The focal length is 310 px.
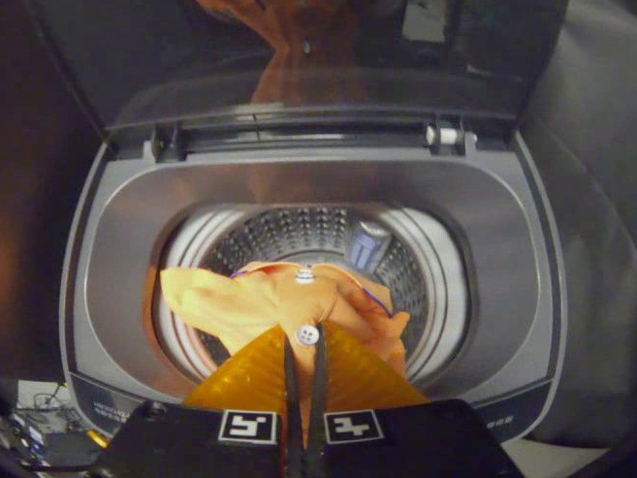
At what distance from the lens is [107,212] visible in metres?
0.221

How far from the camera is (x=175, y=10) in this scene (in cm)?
13.1

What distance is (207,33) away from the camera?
155mm

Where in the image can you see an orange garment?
(272, 300)

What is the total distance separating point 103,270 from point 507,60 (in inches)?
14.51

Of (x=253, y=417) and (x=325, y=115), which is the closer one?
(x=253, y=417)

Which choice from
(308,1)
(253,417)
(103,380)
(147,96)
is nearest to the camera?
(253,417)

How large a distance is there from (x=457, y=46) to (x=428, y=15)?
0.034 meters

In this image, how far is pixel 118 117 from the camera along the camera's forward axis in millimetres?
217

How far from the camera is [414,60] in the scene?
17.5 centimetres

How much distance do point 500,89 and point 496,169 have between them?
0.244 ft

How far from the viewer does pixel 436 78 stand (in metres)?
0.186

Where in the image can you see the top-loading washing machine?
(126,258)

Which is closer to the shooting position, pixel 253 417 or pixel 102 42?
pixel 253 417

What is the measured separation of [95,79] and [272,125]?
166 mm

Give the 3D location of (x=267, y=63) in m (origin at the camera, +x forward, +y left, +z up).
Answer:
(0.183, 0.036, 0.139)

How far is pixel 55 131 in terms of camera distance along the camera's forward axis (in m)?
0.200

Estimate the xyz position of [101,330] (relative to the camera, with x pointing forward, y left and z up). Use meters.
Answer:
(0.184, 0.161, -0.086)

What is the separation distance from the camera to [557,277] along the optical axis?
178 mm
